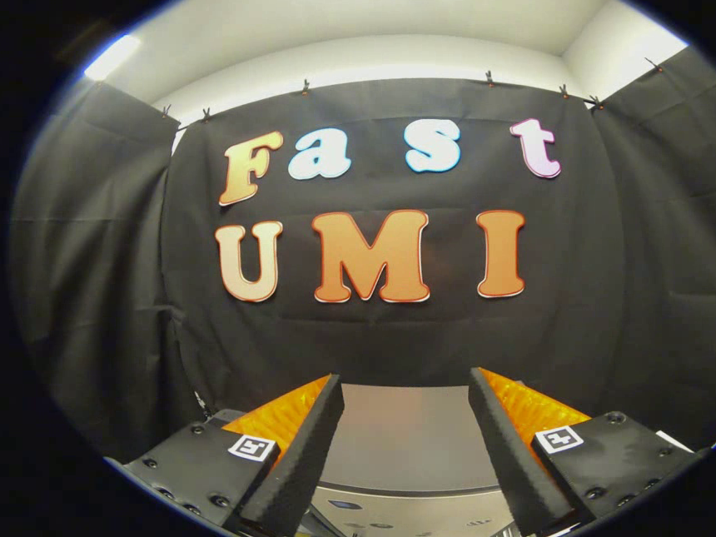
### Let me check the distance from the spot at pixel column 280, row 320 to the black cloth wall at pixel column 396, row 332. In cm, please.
roughly 36.2 centimetres

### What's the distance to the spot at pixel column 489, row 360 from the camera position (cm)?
roughly 72.4 centimetres

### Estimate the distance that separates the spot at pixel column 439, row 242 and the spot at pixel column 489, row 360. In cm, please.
roughly 44.4 centimetres

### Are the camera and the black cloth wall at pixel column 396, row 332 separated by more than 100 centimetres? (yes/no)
no

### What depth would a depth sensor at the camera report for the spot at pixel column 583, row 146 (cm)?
roughly 67.9 centimetres

